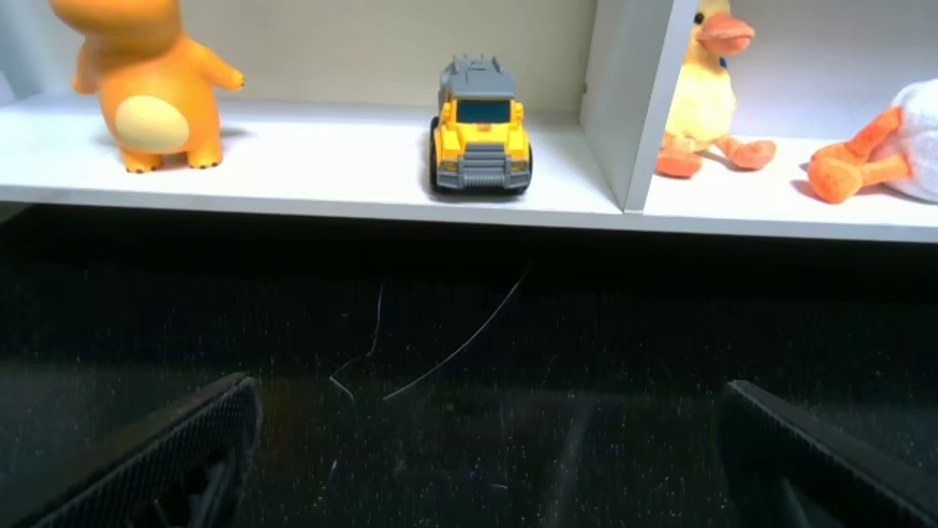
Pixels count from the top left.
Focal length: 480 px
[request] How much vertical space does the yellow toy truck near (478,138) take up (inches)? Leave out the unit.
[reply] 3
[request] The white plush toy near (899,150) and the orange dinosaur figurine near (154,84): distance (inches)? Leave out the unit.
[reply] 18
